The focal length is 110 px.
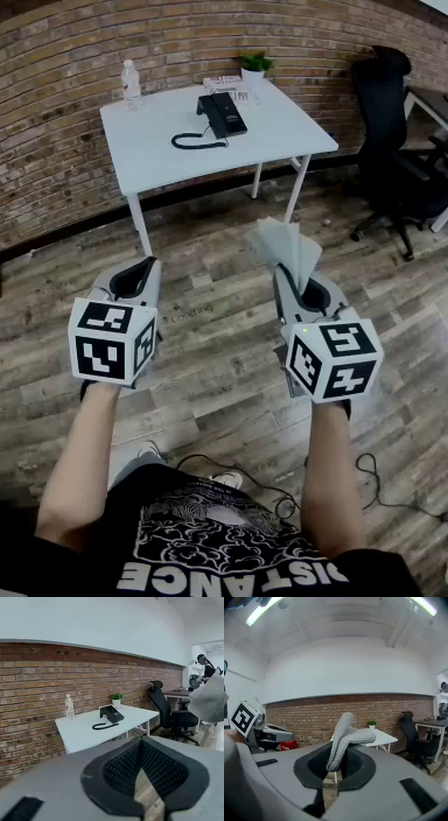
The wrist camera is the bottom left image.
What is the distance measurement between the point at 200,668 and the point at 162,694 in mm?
3363

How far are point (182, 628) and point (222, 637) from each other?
4.050 feet

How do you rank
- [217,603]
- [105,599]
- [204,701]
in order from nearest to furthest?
1. [204,701]
2. [105,599]
3. [217,603]

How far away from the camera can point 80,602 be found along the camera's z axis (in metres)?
0.729

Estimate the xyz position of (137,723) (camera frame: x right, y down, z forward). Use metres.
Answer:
(0.193, 0.115, 0.813)

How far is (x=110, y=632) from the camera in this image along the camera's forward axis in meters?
1.005

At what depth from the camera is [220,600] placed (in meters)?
0.784

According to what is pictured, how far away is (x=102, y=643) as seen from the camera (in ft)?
3.254

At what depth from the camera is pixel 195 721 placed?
1175mm

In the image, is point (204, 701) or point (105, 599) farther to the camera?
point (105, 599)

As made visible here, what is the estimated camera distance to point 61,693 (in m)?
1.029

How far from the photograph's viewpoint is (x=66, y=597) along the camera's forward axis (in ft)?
2.127

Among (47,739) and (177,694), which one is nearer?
(47,739)

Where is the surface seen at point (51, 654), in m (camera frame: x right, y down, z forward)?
(-0.596, -0.473, 0.892)

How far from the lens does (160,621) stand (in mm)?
1453

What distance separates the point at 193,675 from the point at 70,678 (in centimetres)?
331.3

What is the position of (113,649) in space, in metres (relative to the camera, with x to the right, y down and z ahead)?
(-0.012, -0.656, 1.076)

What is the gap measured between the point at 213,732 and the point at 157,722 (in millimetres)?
1162

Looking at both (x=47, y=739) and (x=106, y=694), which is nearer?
(x=47, y=739)

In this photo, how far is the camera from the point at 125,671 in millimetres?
1409

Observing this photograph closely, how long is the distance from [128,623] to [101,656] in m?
0.596

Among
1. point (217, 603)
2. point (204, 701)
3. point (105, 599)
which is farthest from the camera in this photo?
point (217, 603)

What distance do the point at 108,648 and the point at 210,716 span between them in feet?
3.753
